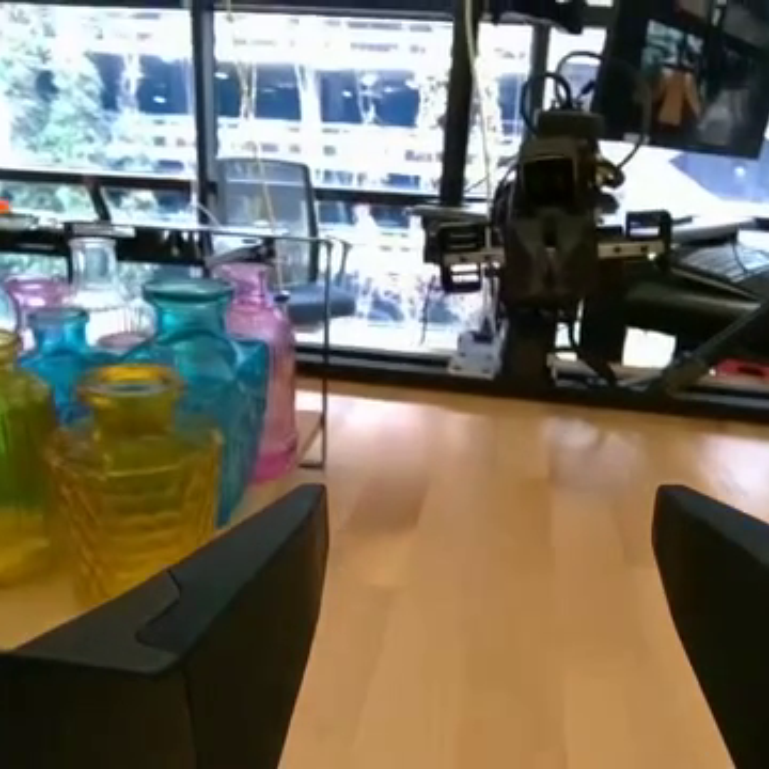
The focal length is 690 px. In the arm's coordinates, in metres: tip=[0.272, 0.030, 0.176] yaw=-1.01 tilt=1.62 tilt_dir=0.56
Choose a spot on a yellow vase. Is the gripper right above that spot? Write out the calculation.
Yellow vase: at (131, 458)
Going straight down, the gripper lands: below the image
Offset right in the image ≈ -0.129 m
Offset up in the image ≈ 0.172 m
Image right, in the arm's axes = (cos(yaw), sin(yaw)) = (cos(-1.01), sin(-1.01)) = (0.532, -0.847)
Image up, in the arm's axes = (-sin(yaw), cos(yaw)) = (0.847, 0.532)
Move = offset right * image right + offset up * image up = -0.129 * (0.532, -0.847) + 0.172 * (0.847, 0.532) = (0.077, 0.201) m
Target = tip + move = (0.272, 0.030) + (0.077, 0.201) = (0.349, 0.231) m
Distance to move = sqrt(0.077^2 + 0.201^2) = 0.215 m
Lined up (within 0.02 m)? 0.215 >= 0.02, so no
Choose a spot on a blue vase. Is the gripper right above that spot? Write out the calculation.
Blue vase: at (216, 362)
Going straight down, the gripper lands: below the image
Offset right in the image ≈ -0.112 m
Offset up in the image ≈ 0.238 m
Image right, in the arm's axes = (cos(yaw), sin(yaw)) = (cos(-1.01), sin(-1.01)) = (0.532, -0.847)
Image up, in the arm's axes = (-sin(yaw), cos(yaw)) = (0.847, 0.532)
Move = offset right * image right + offset up * image up = -0.112 * (0.532, -0.847) + 0.238 * (0.847, 0.532) = (0.142, 0.221) m
Target = tip + move = (0.272, 0.030) + (0.142, 0.221) = (0.414, 0.251) m
Distance to move = sqrt(0.142^2 + 0.221^2) = 0.263 m
Lined up (within 0.02 m)? 0.263 >= 0.02, so no
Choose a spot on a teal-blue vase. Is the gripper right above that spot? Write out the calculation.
Teal-blue vase: at (60, 362)
Going straight down, the gripper lands: below the image
Offset right in the image ≈ -0.194 m
Offset up in the image ≈ 0.242 m
Image right, in the arm's axes = (cos(yaw), sin(yaw)) = (cos(-1.01), sin(-1.01)) = (0.532, -0.847)
Image up, in the arm's axes = (-sin(yaw), cos(yaw)) = (0.847, 0.532)
Move = offset right * image right + offset up * image up = -0.194 * (0.532, -0.847) + 0.242 * (0.847, 0.532) = (0.102, 0.293) m
Target = tip + move = (0.272, 0.030) + (0.102, 0.293) = (0.374, 0.323) m
Distance to move = sqrt(0.102^2 + 0.293^2) = 0.310 m
Lined up (within 0.02 m)? 0.310 >= 0.02, so no
